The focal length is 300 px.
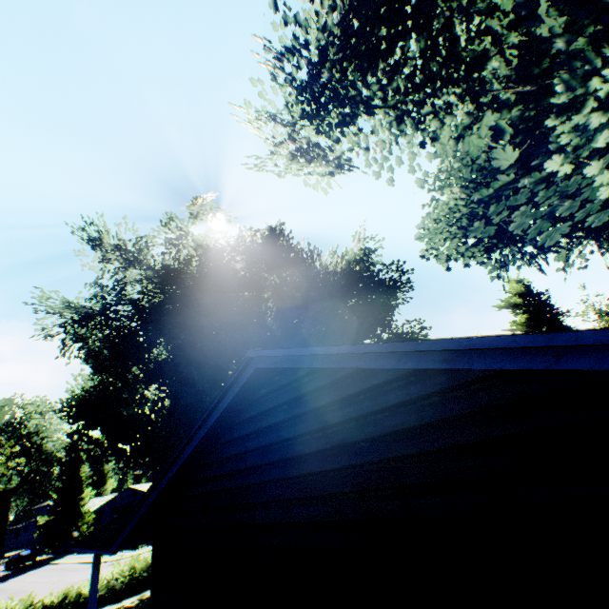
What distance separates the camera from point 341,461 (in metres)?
3.35

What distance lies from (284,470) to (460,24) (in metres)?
18.2

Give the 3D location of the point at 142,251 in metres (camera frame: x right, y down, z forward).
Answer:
(-10.95, -3.56, 20.55)

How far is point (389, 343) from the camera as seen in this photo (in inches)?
98.3

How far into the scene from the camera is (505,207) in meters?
10.6

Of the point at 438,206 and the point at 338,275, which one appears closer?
the point at 438,206

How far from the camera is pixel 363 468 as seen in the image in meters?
3.13

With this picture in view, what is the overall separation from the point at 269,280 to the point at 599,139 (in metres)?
22.3

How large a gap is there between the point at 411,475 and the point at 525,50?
9857mm

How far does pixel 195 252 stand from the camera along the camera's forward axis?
2333 cm

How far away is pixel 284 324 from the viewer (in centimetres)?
2153

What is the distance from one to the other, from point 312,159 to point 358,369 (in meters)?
9.70

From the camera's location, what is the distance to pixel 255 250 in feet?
72.3

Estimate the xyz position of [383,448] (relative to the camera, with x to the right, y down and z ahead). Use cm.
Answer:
(78, 143, 301)

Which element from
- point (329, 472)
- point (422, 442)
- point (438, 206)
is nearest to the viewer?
point (422, 442)

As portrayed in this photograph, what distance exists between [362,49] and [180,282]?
18.0 metres

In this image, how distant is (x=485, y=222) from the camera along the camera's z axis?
11391 millimetres

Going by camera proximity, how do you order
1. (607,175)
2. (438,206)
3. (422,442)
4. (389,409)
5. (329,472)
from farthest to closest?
(438,206), (607,175), (329,472), (389,409), (422,442)

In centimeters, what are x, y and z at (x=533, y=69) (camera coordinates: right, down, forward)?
(559, -573, 744)

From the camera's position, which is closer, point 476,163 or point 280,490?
point 280,490

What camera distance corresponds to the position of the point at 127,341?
18.4 metres

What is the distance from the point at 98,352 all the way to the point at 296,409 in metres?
18.3

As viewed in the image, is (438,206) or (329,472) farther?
(438,206)
